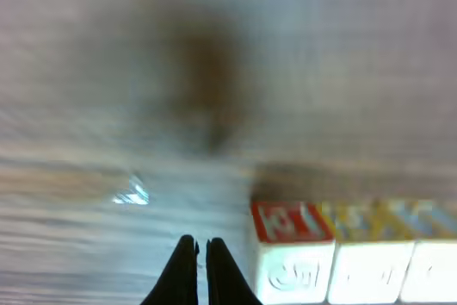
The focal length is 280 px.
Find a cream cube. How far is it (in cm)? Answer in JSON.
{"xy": [291, 234], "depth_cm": 10.0}
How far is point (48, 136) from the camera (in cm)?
11.3
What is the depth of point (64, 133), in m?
0.113
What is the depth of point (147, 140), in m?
0.114
